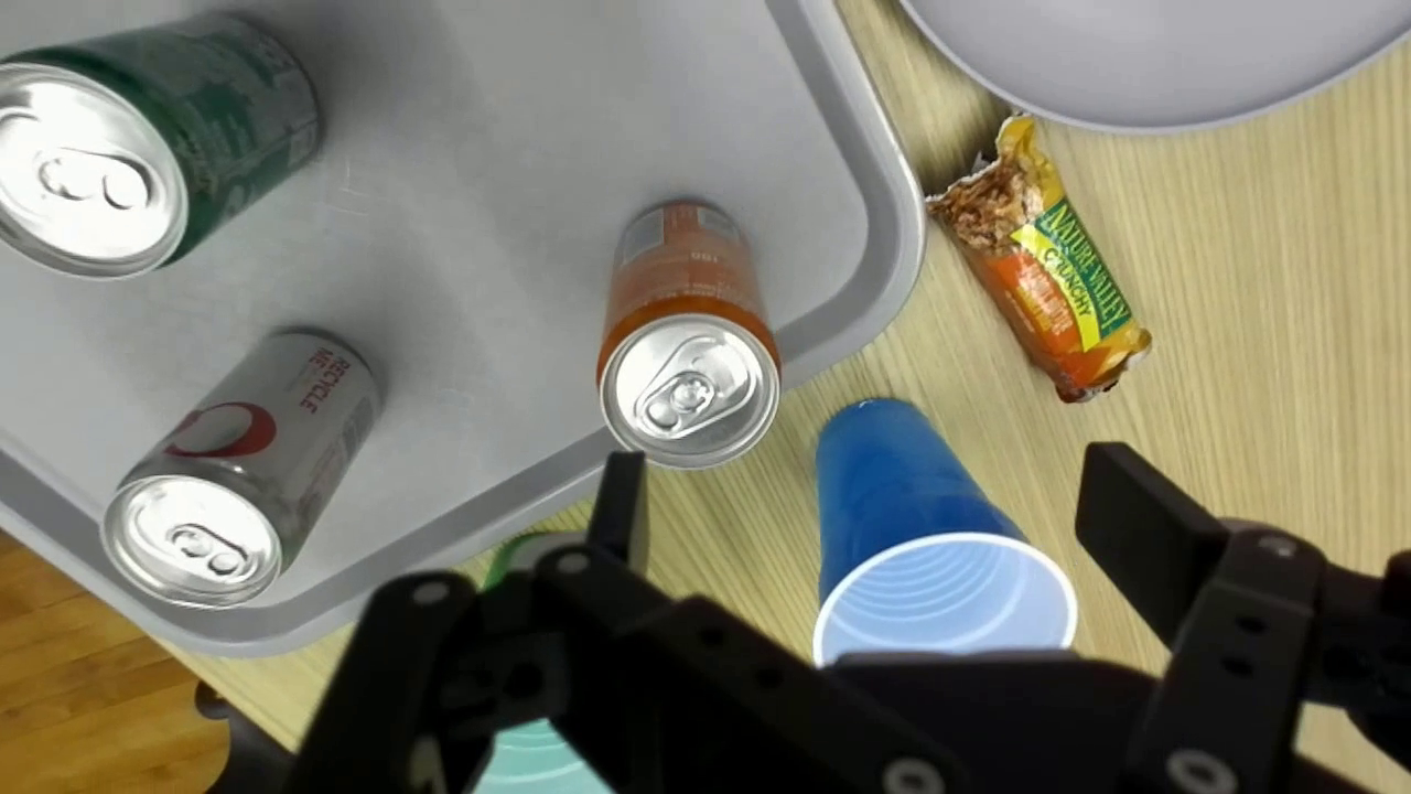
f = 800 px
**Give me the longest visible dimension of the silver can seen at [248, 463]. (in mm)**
About 113 millimetres.

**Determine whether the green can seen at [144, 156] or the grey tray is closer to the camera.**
The green can.

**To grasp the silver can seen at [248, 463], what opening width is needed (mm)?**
About 57 millimetres.

